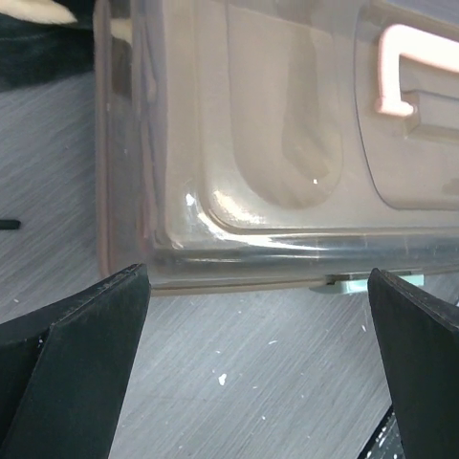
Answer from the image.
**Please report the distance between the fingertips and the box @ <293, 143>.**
The distance from the fingertips to the box @ <293, 143> is 75 millimetres.

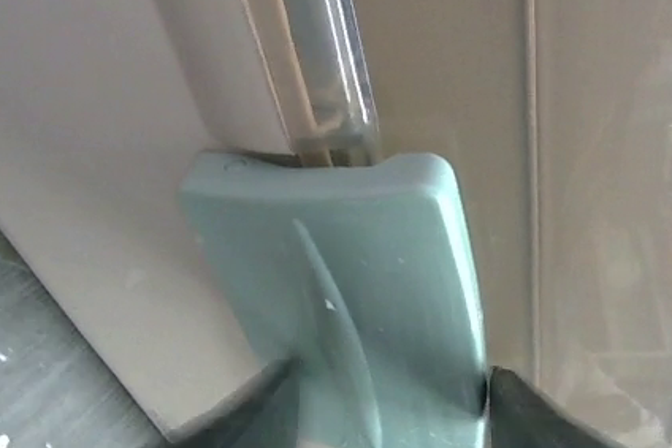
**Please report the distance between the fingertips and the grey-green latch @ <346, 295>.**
The distance from the fingertips to the grey-green latch @ <346, 295> is 35 millimetres.

